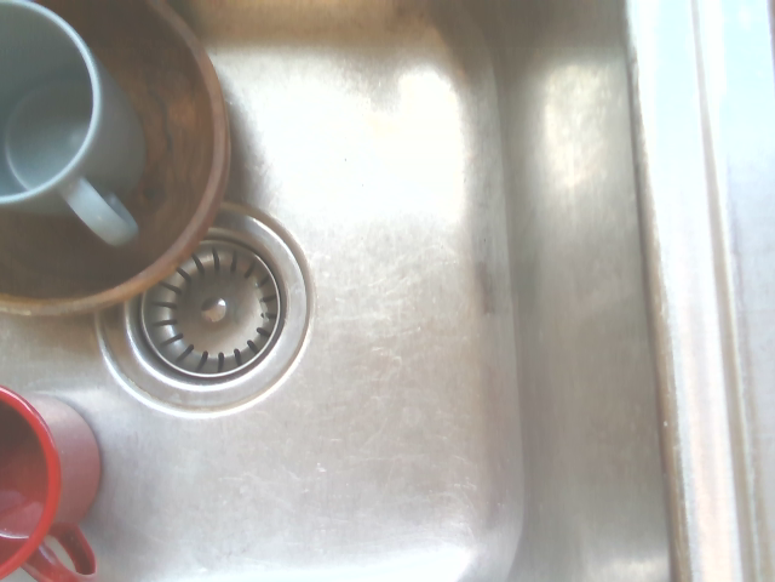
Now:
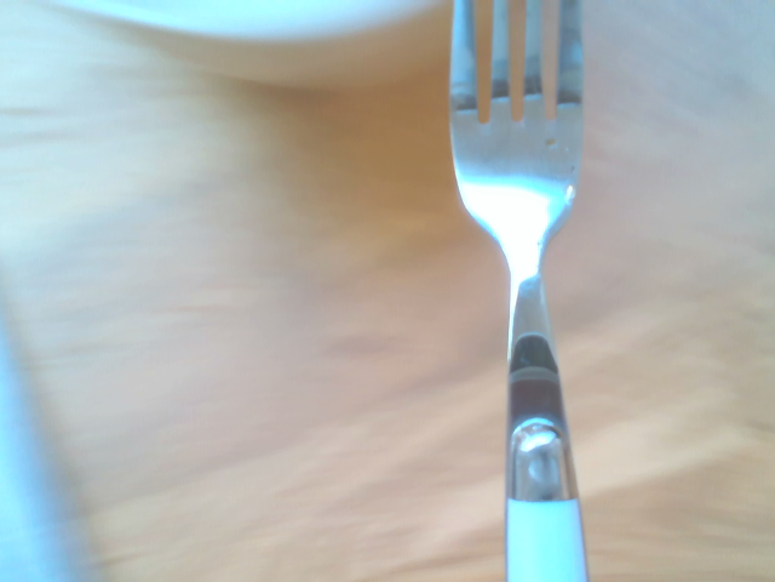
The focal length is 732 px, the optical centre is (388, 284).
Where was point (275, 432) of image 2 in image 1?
out of view
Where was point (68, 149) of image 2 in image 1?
out of view
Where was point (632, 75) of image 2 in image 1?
out of view
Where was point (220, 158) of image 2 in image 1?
out of view
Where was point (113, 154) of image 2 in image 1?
out of view
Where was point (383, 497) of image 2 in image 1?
out of view
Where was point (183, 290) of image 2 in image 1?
out of view
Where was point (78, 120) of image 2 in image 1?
out of view
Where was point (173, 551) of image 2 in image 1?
out of view
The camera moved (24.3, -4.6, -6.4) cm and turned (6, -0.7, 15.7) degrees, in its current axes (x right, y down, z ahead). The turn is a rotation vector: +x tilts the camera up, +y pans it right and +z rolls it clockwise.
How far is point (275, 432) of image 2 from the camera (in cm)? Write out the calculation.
Same point in image 1: out of view, so can't triangulate
Estimated depth ≈ 28.1 cm
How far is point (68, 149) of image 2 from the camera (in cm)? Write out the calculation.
Same point in image 1: out of view, so can't triangulate
Estimated depth ≈ 29.4 cm
